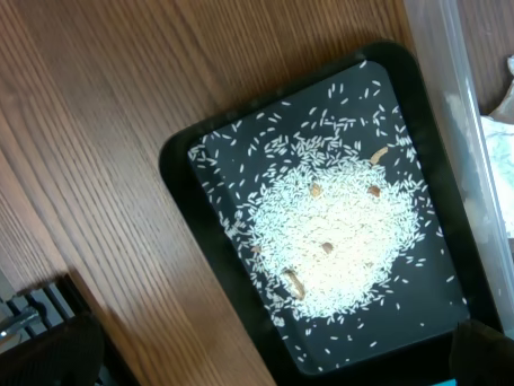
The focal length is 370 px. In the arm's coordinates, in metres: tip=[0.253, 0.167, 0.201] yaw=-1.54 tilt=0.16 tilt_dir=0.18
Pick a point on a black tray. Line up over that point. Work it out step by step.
Black tray: at (418, 325)
Going straight down, the gripper lands at: (284, 171)
Gap right in the picture: about 0.124 m
Gap up in the picture: about -0.142 m
Picture right, in the arm's axes = (cos(yaw), sin(yaw)) = (cos(-1.54), sin(-1.54)) = (0.031, -1.000)
Picture up, in the arm's axes = (-sin(yaw), cos(yaw)) = (1.000, 0.031)
Move = gap right * picture right + gap up * picture up = 0.124 * (0.031, -1.000) + (-0.142) * (1.000, 0.031) = (-0.138, -0.128) m
Goal = tip + move = (0.253, 0.167) + (-0.138, -0.128) = (0.115, 0.039) m
Length of the move = sqrt((-0.138)^2 + (-0.128)^2) = 0.188 m
Lined up before moving (within 0.02 m)? 0.188 >= 0.02, so no
